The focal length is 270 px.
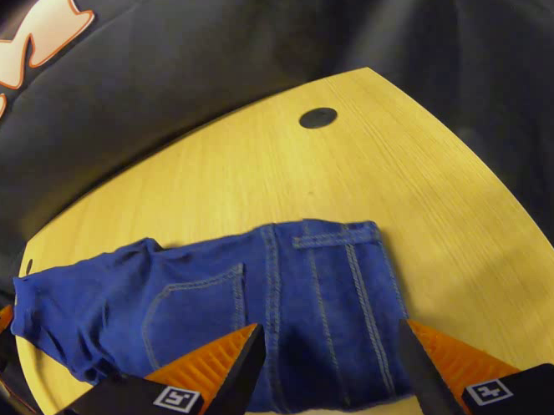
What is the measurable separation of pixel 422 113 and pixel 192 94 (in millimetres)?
338

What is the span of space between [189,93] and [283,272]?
1.089 ft

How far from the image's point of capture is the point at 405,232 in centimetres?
21.4

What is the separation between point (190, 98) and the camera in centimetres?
37.2

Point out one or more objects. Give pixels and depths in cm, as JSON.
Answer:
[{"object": "yellow wood-grain table", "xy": [430, 195], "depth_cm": 22.8}]

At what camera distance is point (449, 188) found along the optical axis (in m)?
0.224

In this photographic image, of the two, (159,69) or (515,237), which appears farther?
(159,69)

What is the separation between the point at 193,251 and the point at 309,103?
0.300 meters

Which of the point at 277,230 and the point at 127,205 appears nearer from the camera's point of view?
the point at 277,230

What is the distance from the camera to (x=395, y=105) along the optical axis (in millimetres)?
328

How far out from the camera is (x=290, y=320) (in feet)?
0.595

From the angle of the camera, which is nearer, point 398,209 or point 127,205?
point 398,209

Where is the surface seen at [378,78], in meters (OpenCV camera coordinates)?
(0.158, -0.253, 0.381)

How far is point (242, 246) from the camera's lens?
0.242m

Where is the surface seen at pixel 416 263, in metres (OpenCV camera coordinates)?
(0.113, 0.052, 0.193)

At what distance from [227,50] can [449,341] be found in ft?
1.402

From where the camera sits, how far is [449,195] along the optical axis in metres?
0.219

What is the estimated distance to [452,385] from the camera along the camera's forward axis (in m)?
0.062
